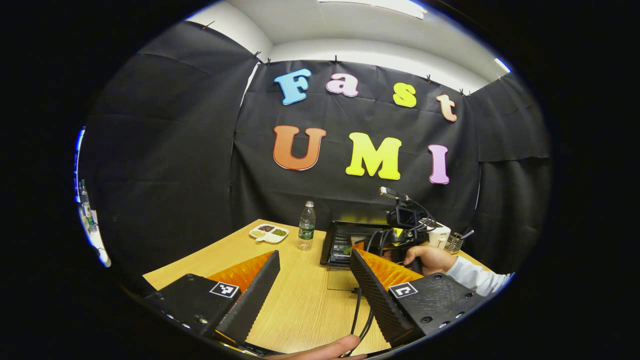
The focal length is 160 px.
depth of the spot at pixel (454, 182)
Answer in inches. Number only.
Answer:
29.6
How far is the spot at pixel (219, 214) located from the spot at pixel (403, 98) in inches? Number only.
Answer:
57.9
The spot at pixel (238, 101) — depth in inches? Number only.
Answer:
30.5
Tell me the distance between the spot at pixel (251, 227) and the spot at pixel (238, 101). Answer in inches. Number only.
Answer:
32.8
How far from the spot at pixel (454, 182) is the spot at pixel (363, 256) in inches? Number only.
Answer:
41.5
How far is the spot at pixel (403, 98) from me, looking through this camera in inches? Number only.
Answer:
33.9
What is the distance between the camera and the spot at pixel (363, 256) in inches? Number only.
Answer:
5.0
